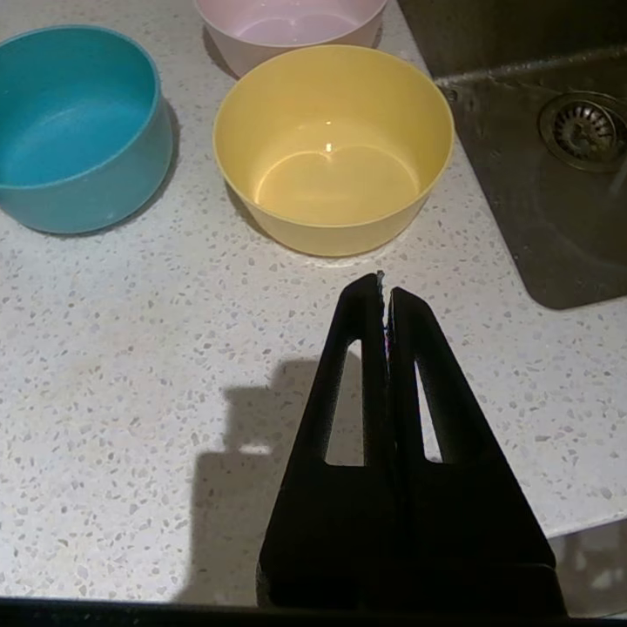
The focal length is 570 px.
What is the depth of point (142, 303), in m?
0.28
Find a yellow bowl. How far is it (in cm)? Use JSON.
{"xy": [333, 120], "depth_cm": 32.1}
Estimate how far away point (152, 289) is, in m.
0.29
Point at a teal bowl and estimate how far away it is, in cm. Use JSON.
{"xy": [54, 124], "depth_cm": 32.6}
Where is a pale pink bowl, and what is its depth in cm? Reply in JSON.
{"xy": [259, 29], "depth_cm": 37.9}
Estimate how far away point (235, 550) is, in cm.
23.1
